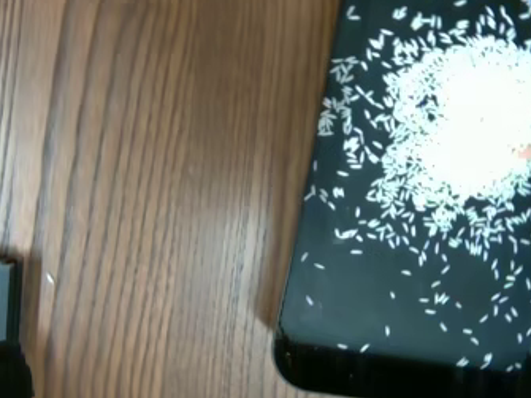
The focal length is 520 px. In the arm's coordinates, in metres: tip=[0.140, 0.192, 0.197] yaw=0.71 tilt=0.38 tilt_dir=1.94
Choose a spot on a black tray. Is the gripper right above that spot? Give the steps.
Black tray: pixel (352, 297)
Where the gripper would land: (225, 212)
Error right in the picture: about 0.076 m
Error up in the picture: about -0.052 m
Picture right, in the arm's axes = (cos(yaw), sin(yaw)) = (cos(0.71), sin(0.71)) = (0.758, 0.652)
Picture up, in the arm's axes = (-sin(yaw), cos(yaw)) = (-0.652, 0.758)
Move = error right * picture right + error up * picture up = 0.076 * (0.758, 0.652) + (-0.052) * (-0.652, 0.758) = (0.092, 0.010) m
New position = tip + move = (0.140, 0.192) + (0.092, 0.010) = (0.232, 0.202) m
Distance to move = sqrt(0.092^2 + 0.010^2) = 0.093 m
Lined up (within 0.02 m)? 0.093 >= 0.02, so no
